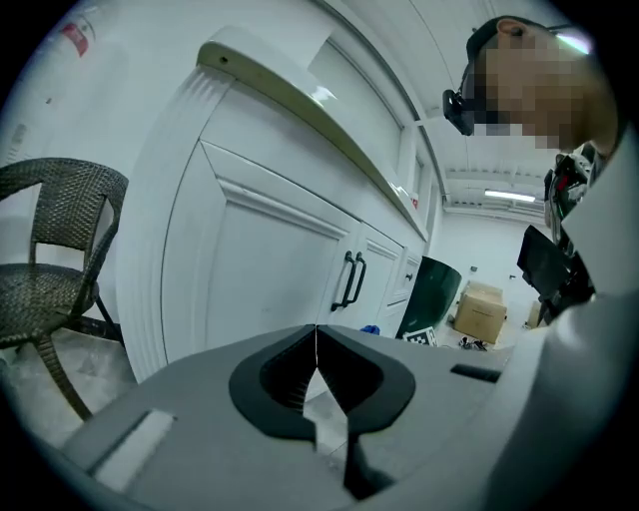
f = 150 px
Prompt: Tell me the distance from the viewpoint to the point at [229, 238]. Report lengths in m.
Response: approximately 0.155m

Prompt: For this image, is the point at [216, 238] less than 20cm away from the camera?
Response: yes

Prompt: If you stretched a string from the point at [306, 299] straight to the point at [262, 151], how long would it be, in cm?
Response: approximately 22.9cm

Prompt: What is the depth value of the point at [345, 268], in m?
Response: approximately 0.300m

